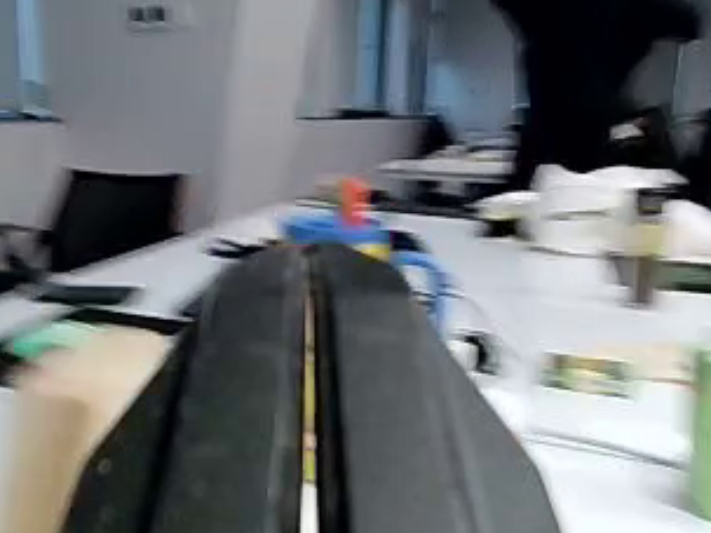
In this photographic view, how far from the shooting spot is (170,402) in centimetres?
6.5

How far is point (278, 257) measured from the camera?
0.08 metres

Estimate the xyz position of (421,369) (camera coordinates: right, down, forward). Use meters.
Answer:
(0.006, 0.010, 0.070)

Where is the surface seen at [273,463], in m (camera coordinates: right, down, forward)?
(-0.007, 0.017, 0.060)

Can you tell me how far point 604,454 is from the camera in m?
0.66

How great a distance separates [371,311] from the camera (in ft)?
0.25

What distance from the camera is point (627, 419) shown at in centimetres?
73.4

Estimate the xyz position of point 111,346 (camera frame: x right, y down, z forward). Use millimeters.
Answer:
(-52, 17, 149)

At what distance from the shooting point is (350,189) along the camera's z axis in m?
0.54

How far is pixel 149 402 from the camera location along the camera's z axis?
6.6cm

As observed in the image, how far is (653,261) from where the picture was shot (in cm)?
111.0

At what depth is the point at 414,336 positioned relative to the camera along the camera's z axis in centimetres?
7.5
